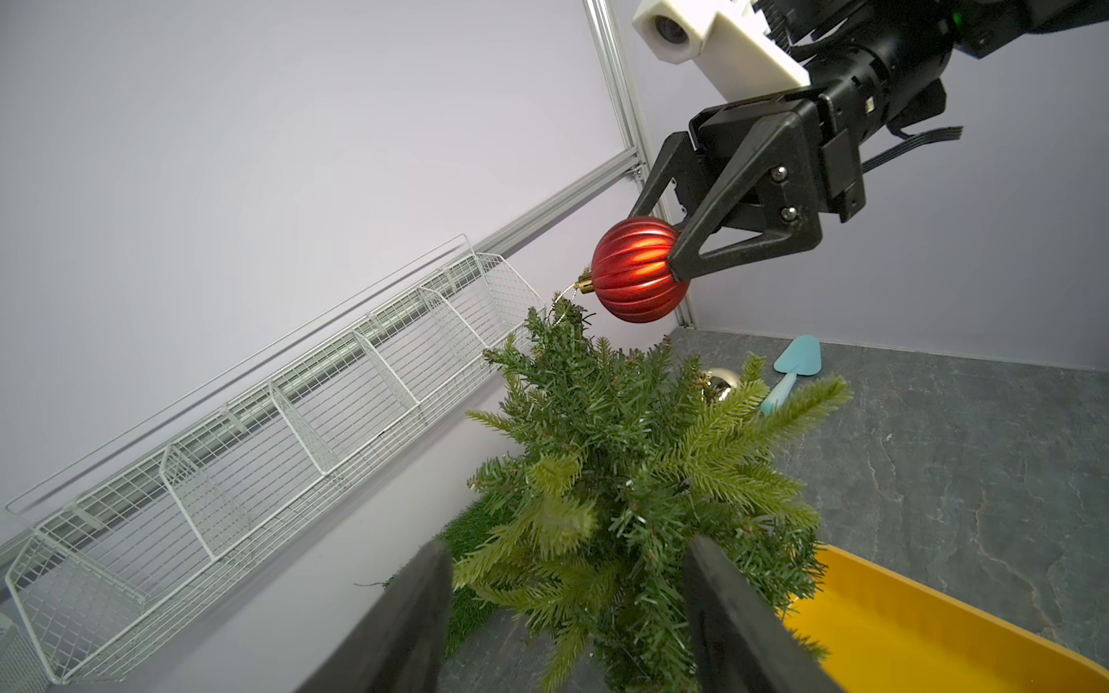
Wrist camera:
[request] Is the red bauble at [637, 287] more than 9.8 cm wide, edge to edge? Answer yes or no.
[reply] No
